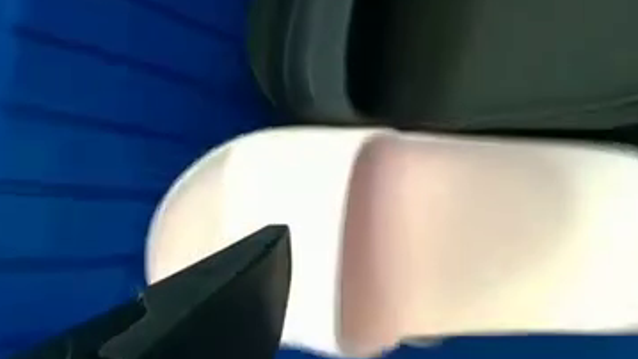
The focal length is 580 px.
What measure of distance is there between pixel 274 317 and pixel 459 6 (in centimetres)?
20.0

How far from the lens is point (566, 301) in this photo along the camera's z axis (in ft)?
0.797

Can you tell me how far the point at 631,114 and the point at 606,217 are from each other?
5.6 cm

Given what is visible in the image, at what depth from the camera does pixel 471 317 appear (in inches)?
10.13

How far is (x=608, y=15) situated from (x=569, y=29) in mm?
17

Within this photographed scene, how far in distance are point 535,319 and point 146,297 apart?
0.212m

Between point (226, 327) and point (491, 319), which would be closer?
point (226, 327)

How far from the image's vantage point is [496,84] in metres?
0.241

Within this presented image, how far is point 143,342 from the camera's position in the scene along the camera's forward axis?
0.068 meters

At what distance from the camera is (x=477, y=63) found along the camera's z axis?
0.813ft

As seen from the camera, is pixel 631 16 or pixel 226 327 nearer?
pixel 226 327

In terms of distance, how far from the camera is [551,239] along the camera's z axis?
24.4cm

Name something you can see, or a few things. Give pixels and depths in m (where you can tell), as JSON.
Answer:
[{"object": "black slide", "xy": [521, 20], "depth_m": 0.235}, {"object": "pink slide", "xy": [414, 242]}]

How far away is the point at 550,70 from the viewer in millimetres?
222

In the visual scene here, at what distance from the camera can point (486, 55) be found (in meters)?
0.245

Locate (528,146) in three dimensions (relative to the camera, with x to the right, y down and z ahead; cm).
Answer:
(9.2, -1.4, 24.1)

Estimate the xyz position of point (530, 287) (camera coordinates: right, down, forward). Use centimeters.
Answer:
(9.5, 4.9, 24.9)
